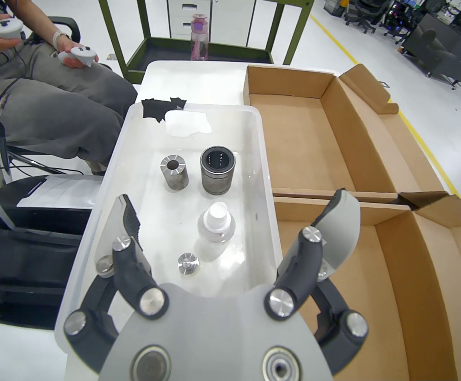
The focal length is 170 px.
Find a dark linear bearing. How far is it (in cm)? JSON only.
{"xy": [218, 175], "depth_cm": 24.0}
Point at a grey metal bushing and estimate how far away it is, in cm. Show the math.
Pixel: (173, 172)
Edge pixels: (168, 155), (182, 189)
Size in pixels = sqrt((182 - 168)^2 + (189 - 155)^2) = 37 px
True size ≈ 6.1 cm
Distance from the camera = focal length * true size / size in pixels = 170 * 6.1 / 37 = 28.0 cm
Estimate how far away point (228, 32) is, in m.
1.56
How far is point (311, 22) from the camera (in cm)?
253.5
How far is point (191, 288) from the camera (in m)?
0.23
